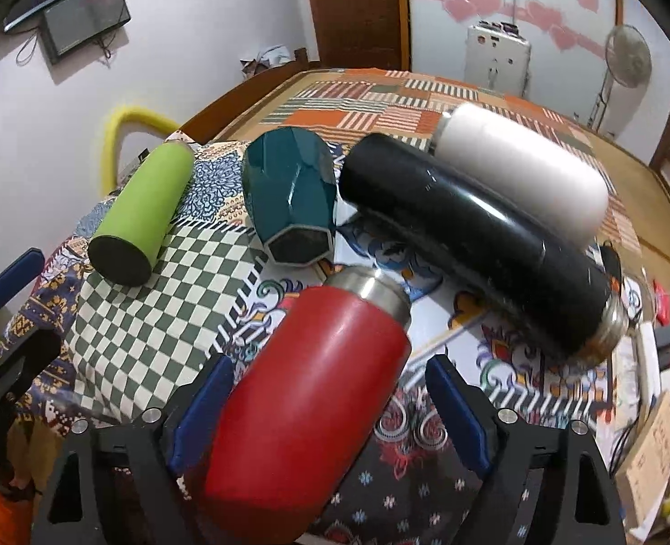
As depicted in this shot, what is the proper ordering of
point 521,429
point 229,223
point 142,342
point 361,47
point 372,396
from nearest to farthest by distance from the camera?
point 521,429 < point 372,396 < point 142,342 < point 229,223 < point 361,47

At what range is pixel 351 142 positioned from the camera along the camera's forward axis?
0.633m

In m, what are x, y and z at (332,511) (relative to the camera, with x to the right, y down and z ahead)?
(-0.001, 0.119, 0.103)

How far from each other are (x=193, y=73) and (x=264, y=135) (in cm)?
155.8

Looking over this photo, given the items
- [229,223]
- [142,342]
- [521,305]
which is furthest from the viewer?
[229,223]

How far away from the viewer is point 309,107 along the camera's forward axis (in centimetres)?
79.8

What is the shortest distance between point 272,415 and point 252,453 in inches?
0.68

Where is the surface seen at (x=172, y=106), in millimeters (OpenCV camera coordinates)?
(-829, -878, 1090)

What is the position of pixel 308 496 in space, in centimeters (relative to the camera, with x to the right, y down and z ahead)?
(-0.9, 8.4, 8.1)

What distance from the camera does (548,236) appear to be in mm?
116

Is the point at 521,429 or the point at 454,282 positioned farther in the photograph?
the point at 454,282

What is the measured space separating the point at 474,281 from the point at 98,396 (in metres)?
0.294

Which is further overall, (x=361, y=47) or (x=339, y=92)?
(x=361, y=47)

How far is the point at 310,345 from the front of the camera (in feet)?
0.328

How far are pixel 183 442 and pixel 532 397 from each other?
178mm

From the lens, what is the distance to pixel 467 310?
165 mm

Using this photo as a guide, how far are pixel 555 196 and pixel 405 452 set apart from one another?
0.174 metres

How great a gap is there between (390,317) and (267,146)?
0.143 m

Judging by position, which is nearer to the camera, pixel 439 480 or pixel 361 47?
pixel 439 480

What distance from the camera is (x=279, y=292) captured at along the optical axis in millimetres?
187

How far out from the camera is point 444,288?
0.175 m

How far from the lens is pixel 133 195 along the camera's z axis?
0.642ft

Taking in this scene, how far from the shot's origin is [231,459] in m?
0.082
